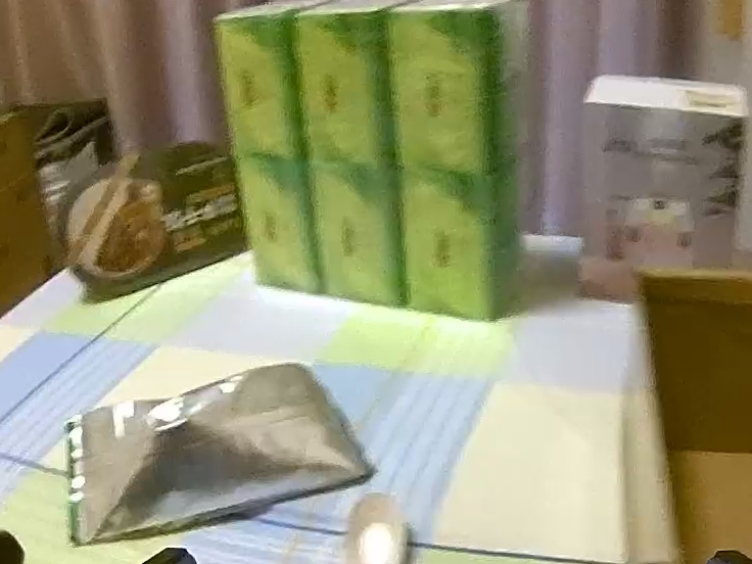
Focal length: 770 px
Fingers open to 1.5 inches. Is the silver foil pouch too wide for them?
yes
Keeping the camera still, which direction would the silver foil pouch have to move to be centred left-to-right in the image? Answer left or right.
right
